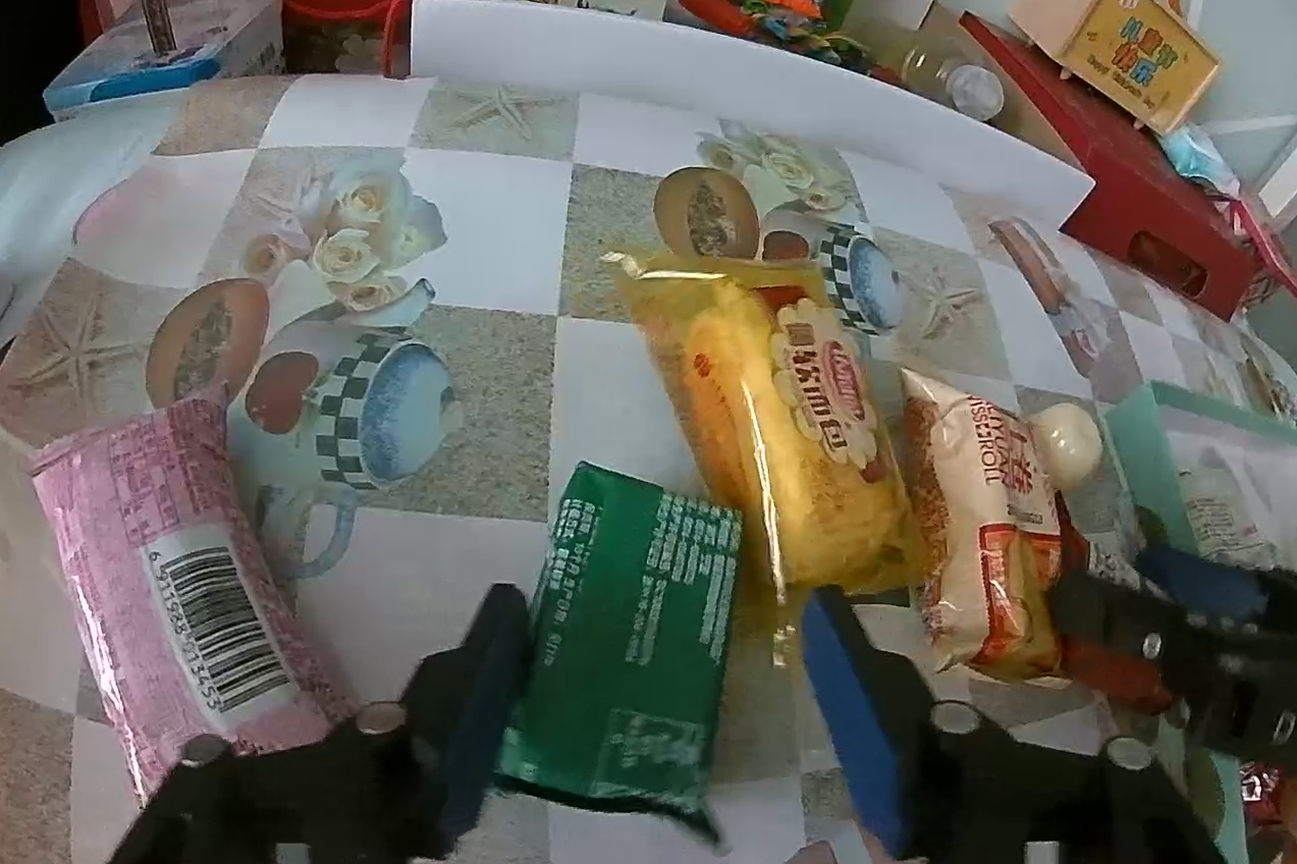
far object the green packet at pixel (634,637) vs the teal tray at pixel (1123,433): the teal tray
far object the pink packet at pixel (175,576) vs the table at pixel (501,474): the table
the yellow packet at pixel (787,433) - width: 4.5 centimeters
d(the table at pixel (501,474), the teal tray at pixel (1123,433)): 26.2 centimeters
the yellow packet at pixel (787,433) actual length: 8.5 centimeters
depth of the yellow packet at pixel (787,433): 13.3 centimeters
